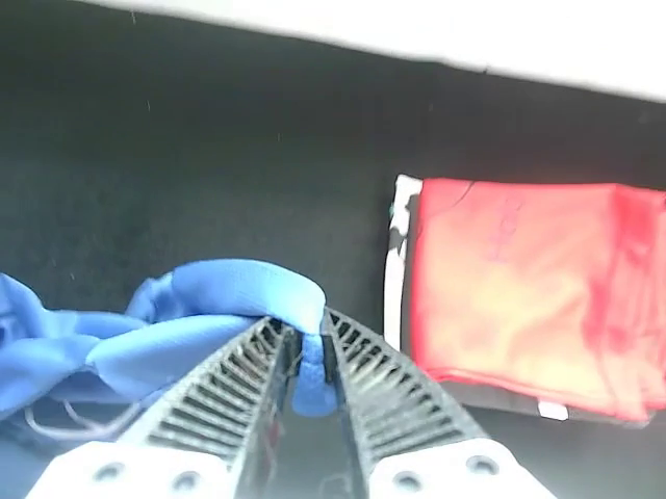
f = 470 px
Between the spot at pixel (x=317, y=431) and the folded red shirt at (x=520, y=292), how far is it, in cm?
About 16.4 centimetres
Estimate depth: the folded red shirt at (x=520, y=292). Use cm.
About 29.9 centimetres
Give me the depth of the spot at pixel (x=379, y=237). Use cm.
About 37.9 centimetres
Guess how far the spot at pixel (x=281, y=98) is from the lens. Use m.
About 0.415 metres
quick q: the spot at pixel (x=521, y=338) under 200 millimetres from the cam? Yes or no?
No
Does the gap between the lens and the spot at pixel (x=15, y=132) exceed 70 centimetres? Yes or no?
No
